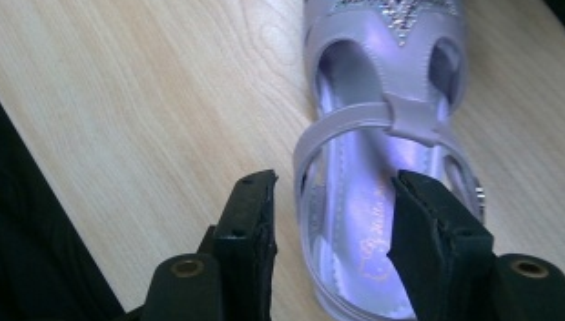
How far away does point (x=259, y=221) sit from the point where this was shot? Tell me briefly.

The depth is 3.2 inches.

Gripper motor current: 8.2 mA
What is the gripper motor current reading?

8.2 mA

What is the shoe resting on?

A light wooden surface

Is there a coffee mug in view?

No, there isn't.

What's the as-the-crow-flies distance from point (x=259, y=221) to the ankle strap at pixel (x=363, y=117)? Tell me briefly.

I'd say 2.4 inches.

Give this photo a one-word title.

Footwear

